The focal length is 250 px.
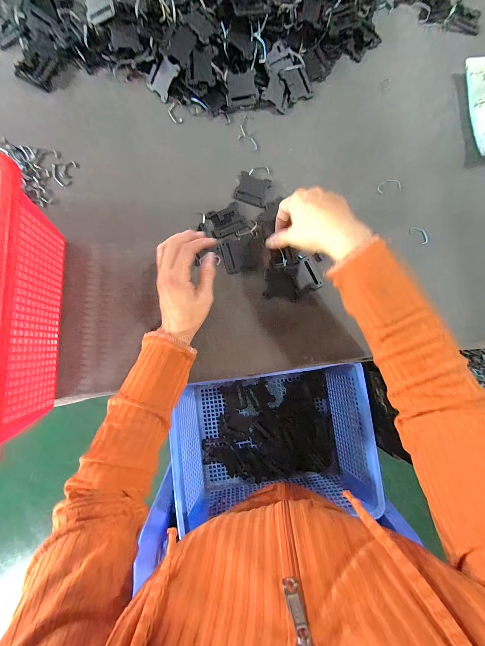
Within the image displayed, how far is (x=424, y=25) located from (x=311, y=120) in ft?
0.862

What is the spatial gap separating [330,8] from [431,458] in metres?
0.642

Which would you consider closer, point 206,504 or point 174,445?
point 174,445

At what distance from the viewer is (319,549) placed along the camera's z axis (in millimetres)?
199

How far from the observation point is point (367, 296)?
9.95 inches

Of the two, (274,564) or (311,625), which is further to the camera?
(274,564)

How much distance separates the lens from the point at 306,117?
15.59 inches

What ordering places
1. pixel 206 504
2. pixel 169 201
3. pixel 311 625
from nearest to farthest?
1. pixel 311 625
2. pixel 169 201
3. pixel 206 504

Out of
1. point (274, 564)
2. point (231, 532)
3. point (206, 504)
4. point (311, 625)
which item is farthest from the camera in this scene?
point (206, 504)

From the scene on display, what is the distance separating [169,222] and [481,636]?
1.500ft

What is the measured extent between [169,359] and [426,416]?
28.2 cm

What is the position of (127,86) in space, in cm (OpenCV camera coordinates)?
(-18.2, -37.5, 39.2)

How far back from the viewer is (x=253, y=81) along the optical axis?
37.8 centimetres

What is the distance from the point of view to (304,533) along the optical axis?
214mm

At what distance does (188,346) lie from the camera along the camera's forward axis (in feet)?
1.020

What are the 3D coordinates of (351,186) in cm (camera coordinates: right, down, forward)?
(17.0, -21.3, 38.7)

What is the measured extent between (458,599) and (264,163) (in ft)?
1.600

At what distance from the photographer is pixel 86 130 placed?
14.82 inches

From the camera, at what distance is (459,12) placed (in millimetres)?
412

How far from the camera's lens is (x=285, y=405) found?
472 millimetres

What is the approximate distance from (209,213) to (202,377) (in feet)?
0.792

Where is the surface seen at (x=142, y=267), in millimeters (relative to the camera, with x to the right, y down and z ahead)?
(-146, -82, 361)

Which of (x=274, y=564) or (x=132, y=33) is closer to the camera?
(x=274, y=564)
